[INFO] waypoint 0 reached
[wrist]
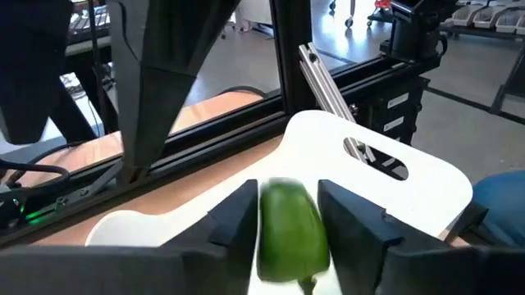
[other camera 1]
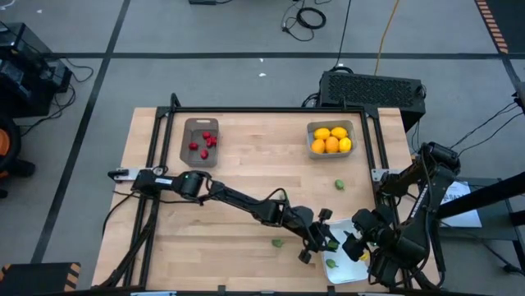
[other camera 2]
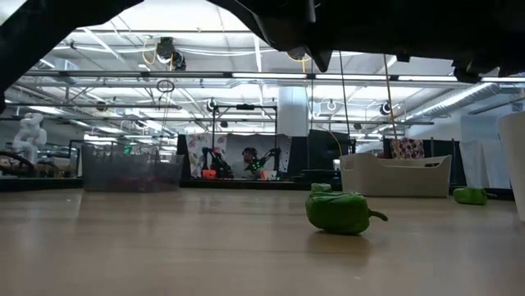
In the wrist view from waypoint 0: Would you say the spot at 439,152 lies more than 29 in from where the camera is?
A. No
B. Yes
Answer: B. Yes
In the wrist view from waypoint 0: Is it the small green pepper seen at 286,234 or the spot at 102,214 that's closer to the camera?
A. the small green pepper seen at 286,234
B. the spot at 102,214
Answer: A. the small green pepper seen at 286,234
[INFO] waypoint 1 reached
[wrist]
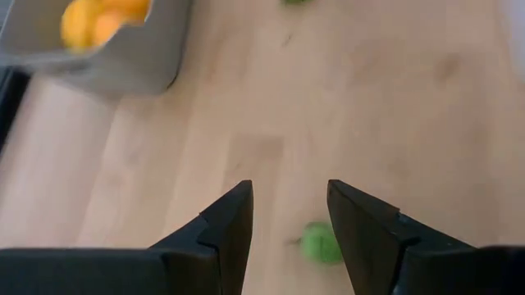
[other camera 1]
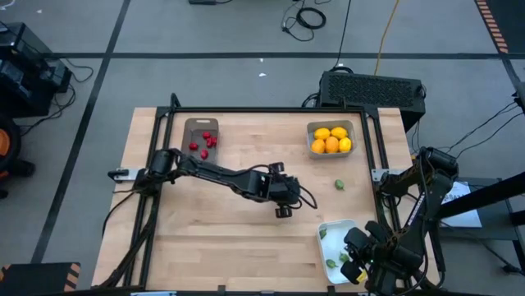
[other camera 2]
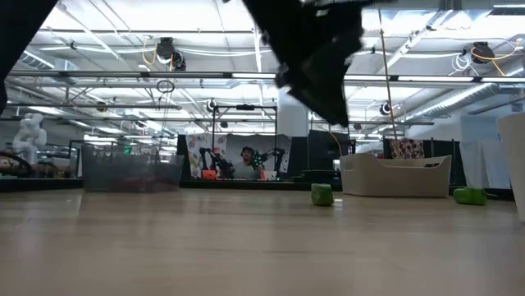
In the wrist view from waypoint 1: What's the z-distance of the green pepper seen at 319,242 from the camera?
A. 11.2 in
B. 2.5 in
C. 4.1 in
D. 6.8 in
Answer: D. 6.8 in
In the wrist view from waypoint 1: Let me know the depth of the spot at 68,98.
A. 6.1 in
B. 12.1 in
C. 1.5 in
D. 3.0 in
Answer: B. 12.1 in
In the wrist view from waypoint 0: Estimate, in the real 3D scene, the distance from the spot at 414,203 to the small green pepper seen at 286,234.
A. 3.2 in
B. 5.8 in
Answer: B. 5.8 in
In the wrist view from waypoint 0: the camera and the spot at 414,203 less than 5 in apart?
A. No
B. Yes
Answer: A. No
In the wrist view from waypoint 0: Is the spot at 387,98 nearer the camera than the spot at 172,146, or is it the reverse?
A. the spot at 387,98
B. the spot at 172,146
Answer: B. the spot at 172,146
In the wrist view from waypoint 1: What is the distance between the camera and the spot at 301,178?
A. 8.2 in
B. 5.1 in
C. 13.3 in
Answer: A. 8.2 in
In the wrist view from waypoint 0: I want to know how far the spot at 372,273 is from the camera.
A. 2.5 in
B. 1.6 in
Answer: A. 2.5 in
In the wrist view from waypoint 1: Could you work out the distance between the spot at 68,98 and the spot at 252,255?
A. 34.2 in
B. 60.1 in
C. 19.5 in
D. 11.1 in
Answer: D. 11.1 in
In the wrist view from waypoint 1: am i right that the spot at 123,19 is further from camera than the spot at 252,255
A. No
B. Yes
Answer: B. Yes
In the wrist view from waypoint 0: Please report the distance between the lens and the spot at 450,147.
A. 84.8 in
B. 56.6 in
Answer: B. 56.6 in
